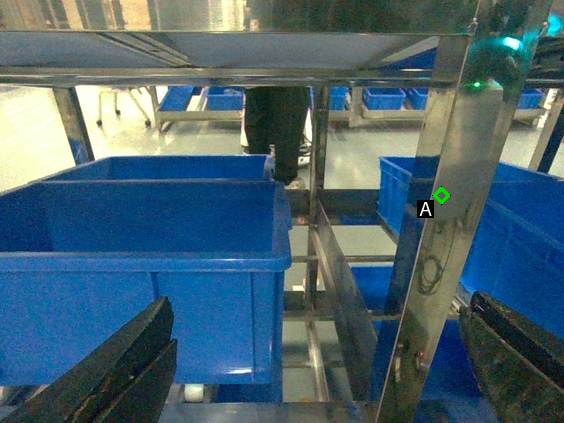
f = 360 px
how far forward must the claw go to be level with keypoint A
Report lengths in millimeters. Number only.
128
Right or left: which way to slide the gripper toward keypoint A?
right
